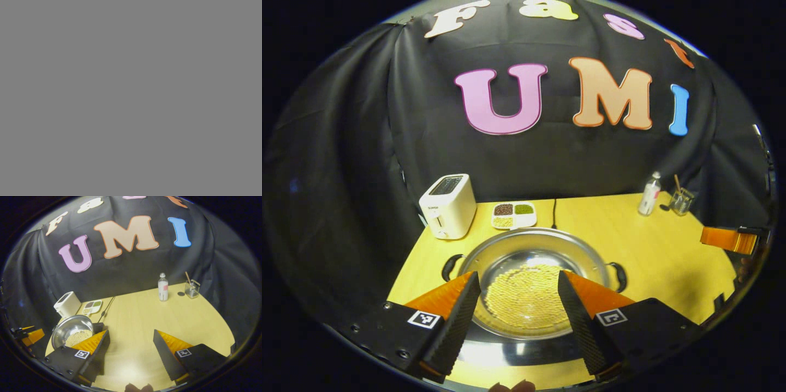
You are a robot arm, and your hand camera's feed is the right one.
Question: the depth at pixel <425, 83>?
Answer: 42.1 centimeters

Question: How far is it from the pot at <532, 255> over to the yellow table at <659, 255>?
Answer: 38.8 centimeters

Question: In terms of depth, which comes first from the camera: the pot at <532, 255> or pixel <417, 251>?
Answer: The pot at <532, 255>

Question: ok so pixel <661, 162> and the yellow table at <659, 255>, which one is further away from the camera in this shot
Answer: Pixel <661, 162>

